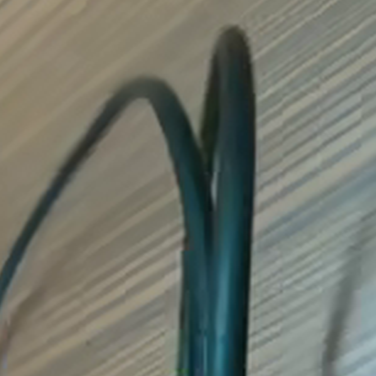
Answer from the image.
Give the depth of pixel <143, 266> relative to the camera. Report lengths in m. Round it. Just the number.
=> 0.26
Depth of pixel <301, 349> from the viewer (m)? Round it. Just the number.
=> 0.23
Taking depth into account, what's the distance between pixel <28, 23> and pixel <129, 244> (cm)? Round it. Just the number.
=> 11
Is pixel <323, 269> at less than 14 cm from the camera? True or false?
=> false
